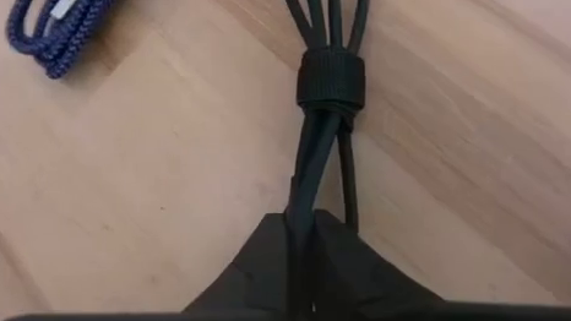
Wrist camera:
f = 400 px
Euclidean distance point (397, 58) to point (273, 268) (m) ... 0.079
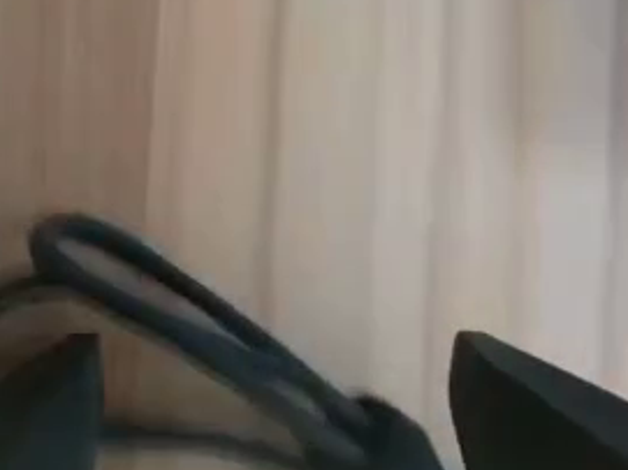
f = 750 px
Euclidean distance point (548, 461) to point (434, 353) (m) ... 0.064
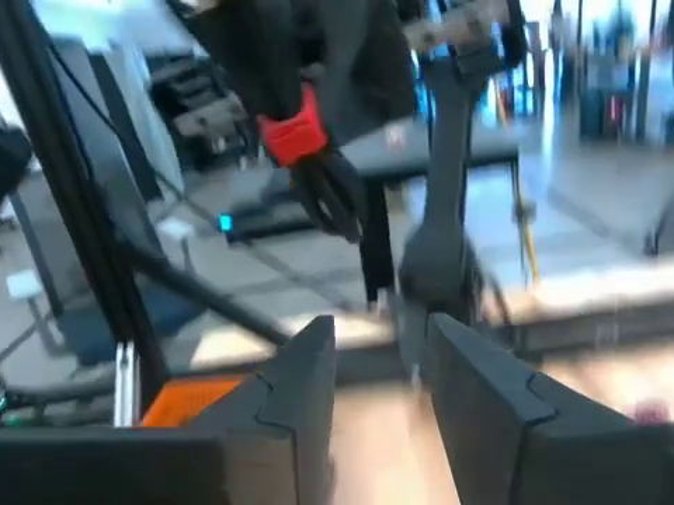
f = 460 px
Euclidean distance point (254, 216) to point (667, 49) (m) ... 4.670
